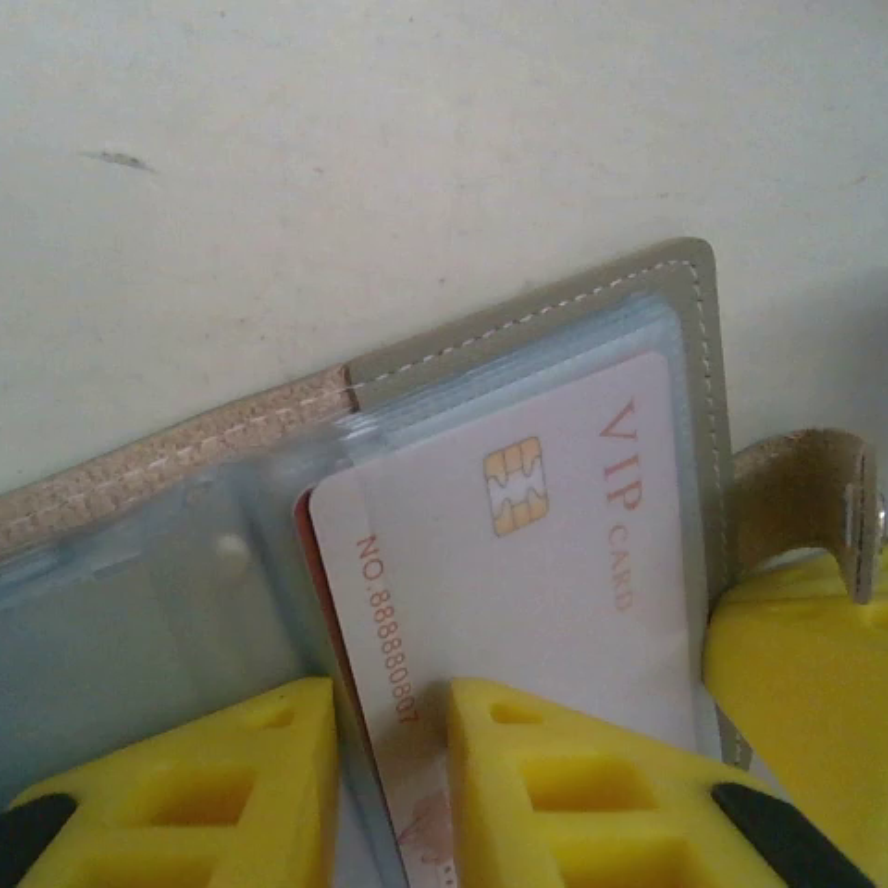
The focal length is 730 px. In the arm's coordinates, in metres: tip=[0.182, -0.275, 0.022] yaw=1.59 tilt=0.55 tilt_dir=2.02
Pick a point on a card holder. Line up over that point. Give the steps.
Card holder: at (126, 596)
Going straight down, the gripper lands at: (392, 713)
Error right in the image ≈ -0.030 m
Error up in the image ≈ 0.022 m
Image right, in the arm's axes = (cos(yaw), sin(yaw)) = (cos(1.59), sin(1.59)) = (-0.019, 1.000)
Image up, in the arm's axes = (-sin(yaw), cos(yaw)) = (-1.000, -0.019)
Move = error right × image right + error up × image up = -0.030 × (-0.019, 1.000) + 0.022 × (-1.000, -0.019) = (-0.021, -0.030) m
Target = tip + move = (0.182, -0.275) + (-0.021, -0.030) = (0.161, -0.305) m
Length of the move = √((-0.021)² + (-0.030)²) = 0.037 m
Lined up before moving (within 0.02 m)? 0.037 ≥ 0.02, so no
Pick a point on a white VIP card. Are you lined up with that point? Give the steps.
White VIP card: at (504, 550)
Going straight down, the gripper lands at: (392, 713)
Error right in the image ≈ 0.016 m
Error up in the image ≈ 0.020 m
Image right, in the arm's axes = (cos(yaw), sin(yaw)) = (cos(1.59), sin(1.59)) = (-0.019, 1.000)
Image up, in the arm's axes = (-sin(yaw), cos(yaw)) = (-1.000, -0.019)
Move = error right × image right + error up × image up = 0.016 × (-0.019, 1.000) + 0.020 × (-1.000, -0.019) = (-0.020, 0.016) m
Target = tip + move = (0.182, -0.275) + (-0.020, 0.016) = (0.162, -0.259) m
Length of the move = √((-0.020)² + 0.016²) = 0.026 m
Lined up (within 0.02 m)? 0.026 ≥ 0.02, so no
